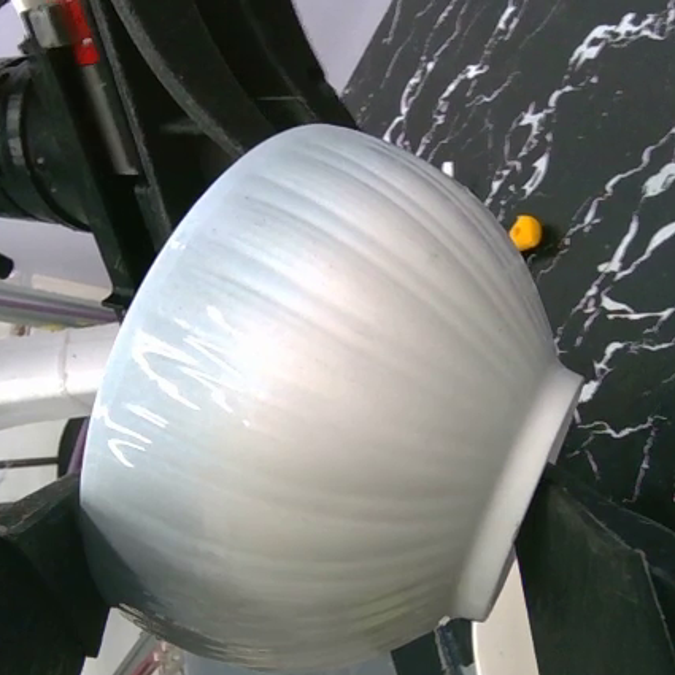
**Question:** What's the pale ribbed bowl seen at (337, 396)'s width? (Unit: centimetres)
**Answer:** 7.3 cm

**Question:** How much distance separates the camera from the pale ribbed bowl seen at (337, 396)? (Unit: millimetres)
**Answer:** 105 mm

